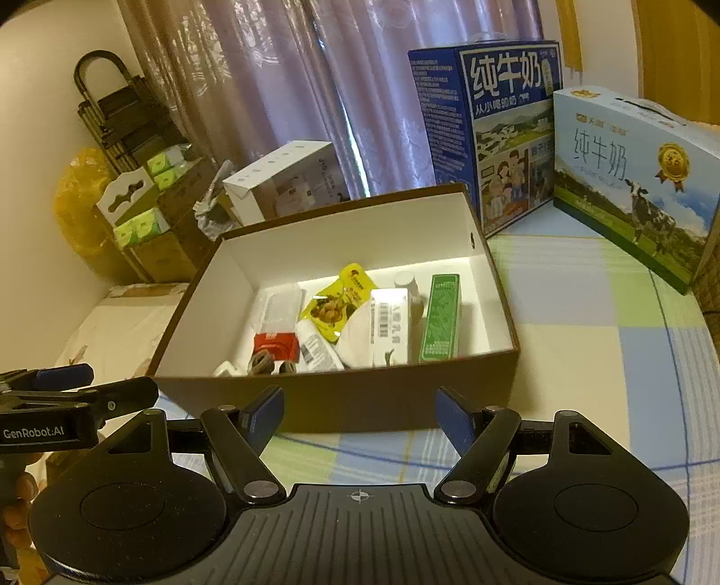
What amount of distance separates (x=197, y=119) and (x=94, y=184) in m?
0.686

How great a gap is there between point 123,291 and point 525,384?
163.9cm

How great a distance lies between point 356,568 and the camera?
0.127ft

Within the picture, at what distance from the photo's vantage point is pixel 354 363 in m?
0.361

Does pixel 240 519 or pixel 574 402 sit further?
pixel 574 402

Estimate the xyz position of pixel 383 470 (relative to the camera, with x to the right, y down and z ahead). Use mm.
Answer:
(22, 149, 291)

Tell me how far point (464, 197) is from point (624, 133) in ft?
0.795

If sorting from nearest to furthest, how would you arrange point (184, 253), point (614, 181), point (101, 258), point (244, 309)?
1. point (614, 181)
2. point (244, 309)
3. point (184, 253)
4. point (101, 258)

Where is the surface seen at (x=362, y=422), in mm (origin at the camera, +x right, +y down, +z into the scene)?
(2, 102, 300)

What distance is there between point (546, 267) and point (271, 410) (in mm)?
413

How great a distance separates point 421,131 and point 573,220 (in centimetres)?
99.6

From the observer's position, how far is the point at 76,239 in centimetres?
108.7

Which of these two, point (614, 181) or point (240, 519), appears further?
point (614, 181)

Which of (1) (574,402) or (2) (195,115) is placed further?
(2) (195,115)

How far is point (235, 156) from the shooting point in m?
1.555

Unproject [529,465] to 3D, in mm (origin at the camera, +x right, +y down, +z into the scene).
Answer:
(136, 123, 224)

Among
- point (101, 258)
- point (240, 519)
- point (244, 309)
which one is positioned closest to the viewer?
point (240, 519)

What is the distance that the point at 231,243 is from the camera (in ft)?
1.497

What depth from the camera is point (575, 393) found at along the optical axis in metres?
0.281

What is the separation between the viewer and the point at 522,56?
0.303 meters

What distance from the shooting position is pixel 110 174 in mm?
1112

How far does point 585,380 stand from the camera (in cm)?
28.5

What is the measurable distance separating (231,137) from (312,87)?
543 mm
